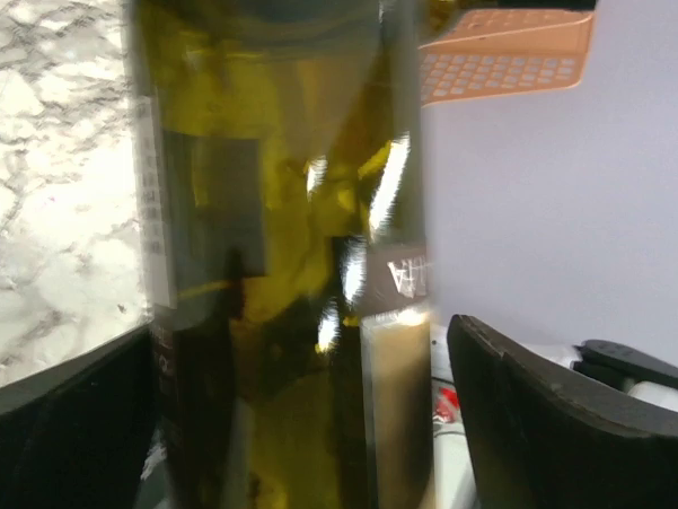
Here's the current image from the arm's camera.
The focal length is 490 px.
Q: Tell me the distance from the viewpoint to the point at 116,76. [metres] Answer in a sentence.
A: The camera is 0.343 m from the point at 116,76.
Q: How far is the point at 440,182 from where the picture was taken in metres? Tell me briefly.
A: Around 0.817 m.
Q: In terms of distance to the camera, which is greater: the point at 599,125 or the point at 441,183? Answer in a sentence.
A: The point at 441,183 is further away.
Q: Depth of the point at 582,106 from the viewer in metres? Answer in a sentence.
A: It's roughly 0.675 m from the lens.
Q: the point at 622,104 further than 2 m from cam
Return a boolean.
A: False
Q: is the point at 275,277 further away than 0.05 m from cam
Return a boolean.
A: True
